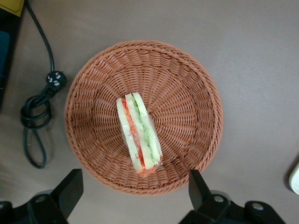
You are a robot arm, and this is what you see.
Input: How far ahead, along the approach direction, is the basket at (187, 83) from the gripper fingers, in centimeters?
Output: 20.7 cm
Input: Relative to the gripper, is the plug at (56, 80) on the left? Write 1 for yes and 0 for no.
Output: 1
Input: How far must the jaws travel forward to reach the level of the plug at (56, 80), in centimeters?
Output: 20.8 cm
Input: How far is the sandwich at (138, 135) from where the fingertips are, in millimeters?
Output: 139 mm
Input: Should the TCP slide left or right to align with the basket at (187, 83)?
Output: Right
